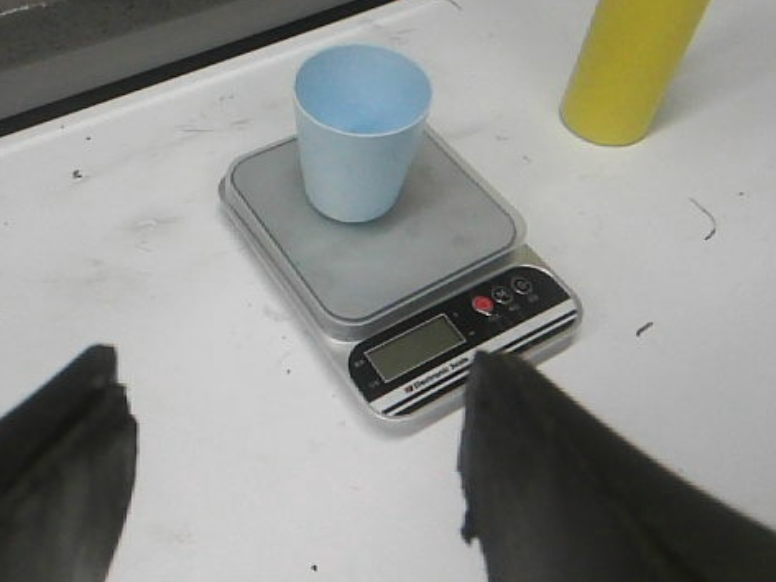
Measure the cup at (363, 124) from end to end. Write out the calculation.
True size: about 9.9 cm
Edge pixels: (363, 45), (363, 221)
Apparent size = 221 - 45 = 176 px
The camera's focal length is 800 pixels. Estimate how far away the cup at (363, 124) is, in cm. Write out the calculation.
Distance from the camera = focal length * true size / apparent size = 800 * 9.9 / 176 = 45.0 cm
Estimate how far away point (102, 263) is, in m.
0.495
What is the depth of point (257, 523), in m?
0.392
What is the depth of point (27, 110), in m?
0.575
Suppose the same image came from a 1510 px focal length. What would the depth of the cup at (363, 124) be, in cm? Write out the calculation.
Distance from the camera = focal length * true size / apparent size = 1510 * 9.9 / 176 = 84.9 cm
